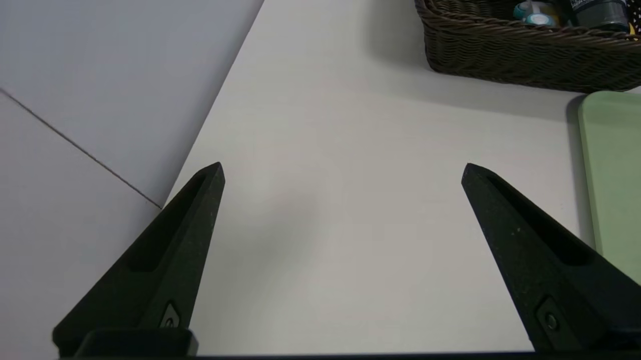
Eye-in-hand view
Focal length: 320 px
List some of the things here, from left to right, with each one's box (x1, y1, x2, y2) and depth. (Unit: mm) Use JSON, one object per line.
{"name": "brown wicker basket", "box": [415, 0, 641, 92], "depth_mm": 319}
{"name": "green tray", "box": [579, 92, 641, 284], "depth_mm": 355}

